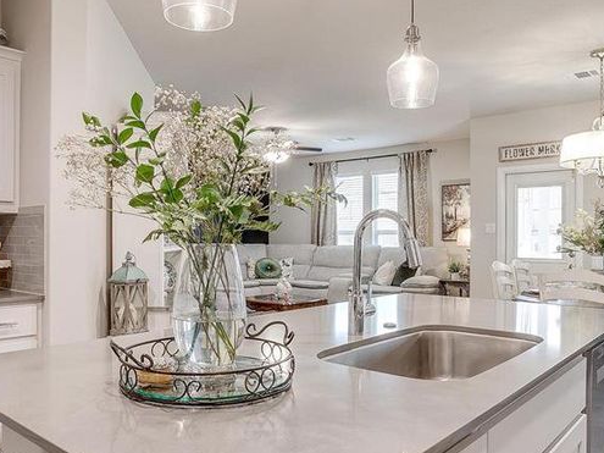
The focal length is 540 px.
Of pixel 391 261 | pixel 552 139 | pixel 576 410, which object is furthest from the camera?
pixel 391 261

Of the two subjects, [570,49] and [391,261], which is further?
[391,261]

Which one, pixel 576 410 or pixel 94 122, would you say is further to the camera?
pixel 576 410

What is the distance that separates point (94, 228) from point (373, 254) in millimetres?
5413

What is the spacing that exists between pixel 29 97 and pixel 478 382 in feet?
9.38

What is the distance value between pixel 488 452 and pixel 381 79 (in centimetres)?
450

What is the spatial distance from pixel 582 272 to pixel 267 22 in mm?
2619

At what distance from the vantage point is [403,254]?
25.6ft

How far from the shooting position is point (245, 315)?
1170mm

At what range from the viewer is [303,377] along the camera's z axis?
1.22 metres

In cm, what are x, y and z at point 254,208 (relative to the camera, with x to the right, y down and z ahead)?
(-10, -4, 113)

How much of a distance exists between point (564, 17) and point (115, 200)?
3.22 metres

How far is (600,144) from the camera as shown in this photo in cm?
398

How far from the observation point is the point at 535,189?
6.64m

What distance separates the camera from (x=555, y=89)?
5.64 meters

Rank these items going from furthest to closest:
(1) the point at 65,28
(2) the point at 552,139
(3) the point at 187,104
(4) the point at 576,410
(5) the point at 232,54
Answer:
(2) the point at 552,139 → (5) the point at 232,54 → (1) the point at 65,28 → (4) the point at 576,410 → (3) the point at 187,104

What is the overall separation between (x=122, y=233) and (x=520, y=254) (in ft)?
16.8

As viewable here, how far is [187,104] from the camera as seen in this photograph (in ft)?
3.50

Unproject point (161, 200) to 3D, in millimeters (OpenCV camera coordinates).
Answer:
(-277, -50, 1035)

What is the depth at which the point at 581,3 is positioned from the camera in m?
3.60

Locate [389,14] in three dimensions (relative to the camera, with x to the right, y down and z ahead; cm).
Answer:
(58, -142, 368)

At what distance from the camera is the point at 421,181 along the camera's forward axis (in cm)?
850
